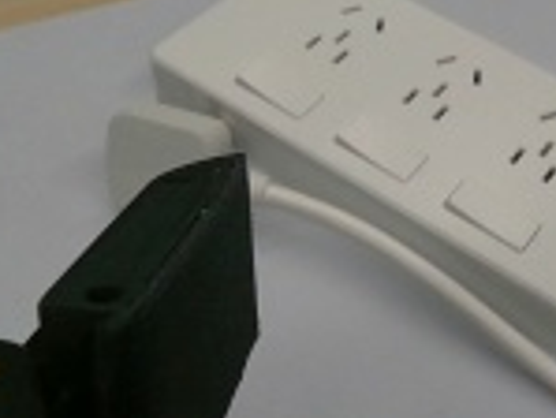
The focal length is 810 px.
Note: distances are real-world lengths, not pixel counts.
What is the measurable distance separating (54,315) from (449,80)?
22.9 centimetres

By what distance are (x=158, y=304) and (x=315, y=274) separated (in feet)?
0.627

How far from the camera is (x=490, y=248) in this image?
0.240m

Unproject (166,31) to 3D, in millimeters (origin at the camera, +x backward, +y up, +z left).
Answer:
(-344, 72, 43)

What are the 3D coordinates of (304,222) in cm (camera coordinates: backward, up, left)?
(-28.2, -0.4, -1.0)

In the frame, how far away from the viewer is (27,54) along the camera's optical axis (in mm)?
340

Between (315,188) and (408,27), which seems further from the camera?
(408,27)

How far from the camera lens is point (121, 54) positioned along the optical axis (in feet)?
1.107

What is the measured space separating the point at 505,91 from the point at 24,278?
6.74 inches

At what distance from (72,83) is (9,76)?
24 millimetres

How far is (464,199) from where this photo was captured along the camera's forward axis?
25.0 cm

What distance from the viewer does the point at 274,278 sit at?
0.270 metres

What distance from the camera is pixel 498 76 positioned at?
11.16 inches

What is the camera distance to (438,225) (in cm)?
24.7

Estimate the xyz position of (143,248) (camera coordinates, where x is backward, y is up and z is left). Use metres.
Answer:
(-0.087, -0.004, 0.013)

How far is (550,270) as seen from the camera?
23.2 centimetres

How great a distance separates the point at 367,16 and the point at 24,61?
13.5cm

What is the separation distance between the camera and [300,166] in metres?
0.275

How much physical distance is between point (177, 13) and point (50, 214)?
107 mm
